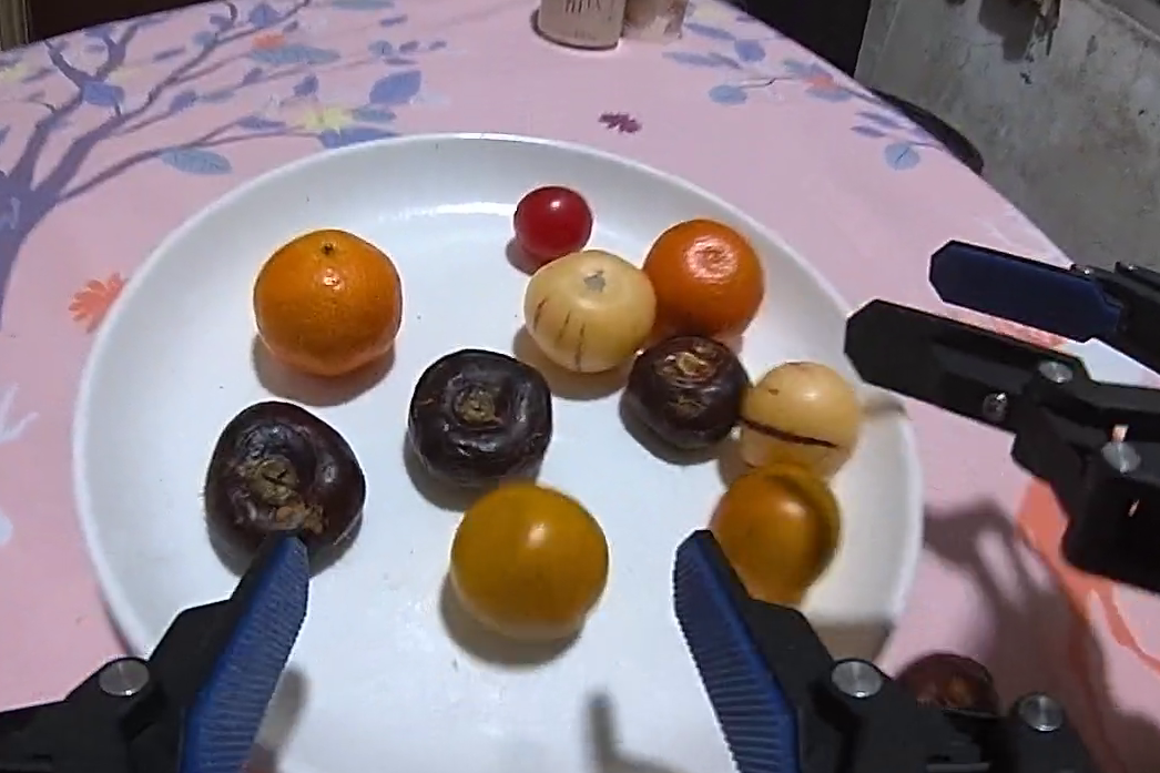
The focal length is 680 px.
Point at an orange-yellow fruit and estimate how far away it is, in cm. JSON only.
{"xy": [528, 559], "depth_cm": 14.6}
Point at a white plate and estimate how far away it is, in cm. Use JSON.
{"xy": [389, 709], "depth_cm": 14.8}
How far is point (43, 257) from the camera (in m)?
0.259
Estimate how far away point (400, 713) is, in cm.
14.8
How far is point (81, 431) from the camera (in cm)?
16.0
